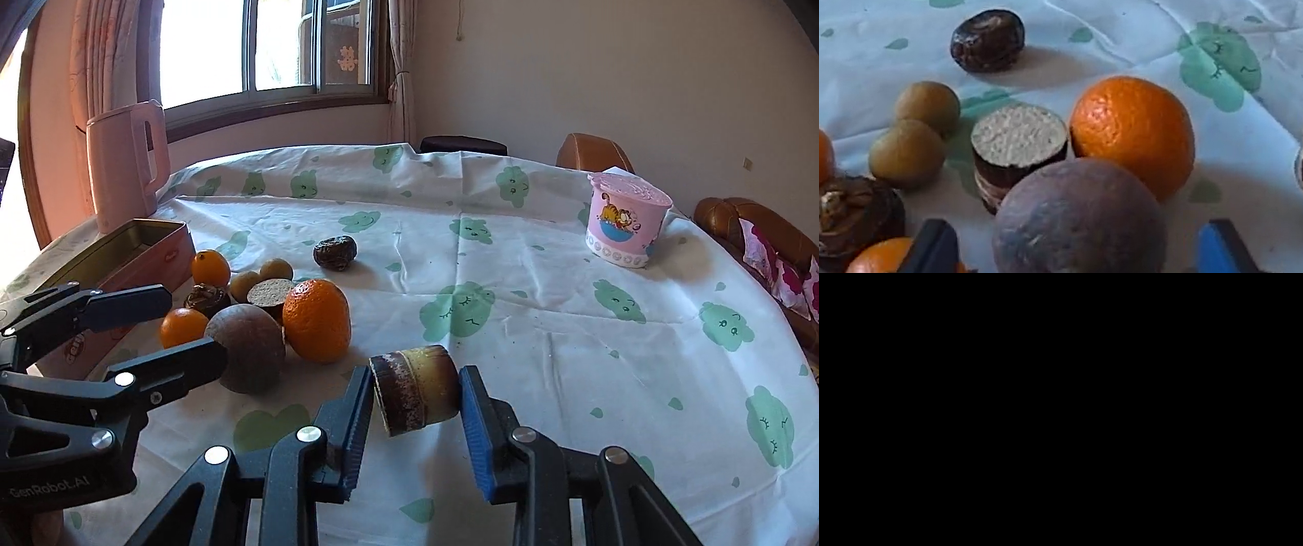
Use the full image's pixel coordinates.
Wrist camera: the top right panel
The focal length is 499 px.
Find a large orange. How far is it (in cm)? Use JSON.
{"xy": [1133, 136], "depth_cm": 15.8}
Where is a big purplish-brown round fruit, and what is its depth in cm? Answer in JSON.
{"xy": [1080, 239], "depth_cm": 12.2}
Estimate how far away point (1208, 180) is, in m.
0.19
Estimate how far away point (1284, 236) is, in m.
0.17
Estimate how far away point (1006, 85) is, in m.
0.23
